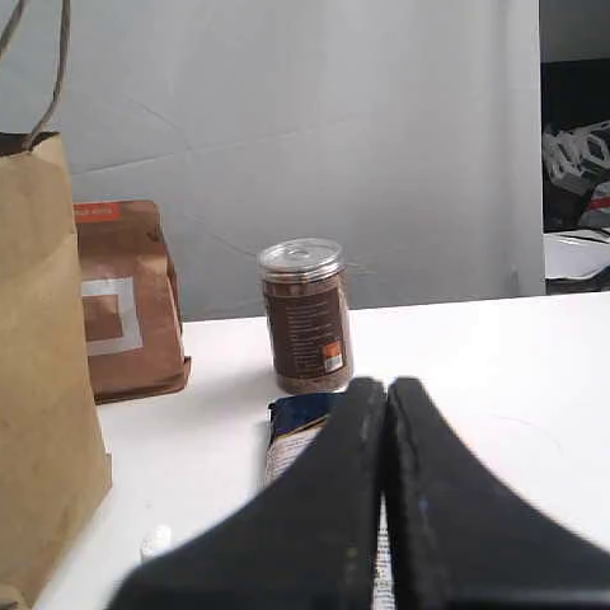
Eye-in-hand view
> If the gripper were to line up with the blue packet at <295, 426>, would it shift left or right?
left
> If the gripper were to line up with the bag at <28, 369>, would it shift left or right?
left
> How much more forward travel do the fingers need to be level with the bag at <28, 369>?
18.8 cm
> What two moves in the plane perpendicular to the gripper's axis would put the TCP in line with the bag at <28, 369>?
17.7 cm left and 8.2 cm down
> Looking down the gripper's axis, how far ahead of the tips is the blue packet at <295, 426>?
31.3 cm
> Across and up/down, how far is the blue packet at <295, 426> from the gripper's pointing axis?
6.0 cm left and 20.0 cm down
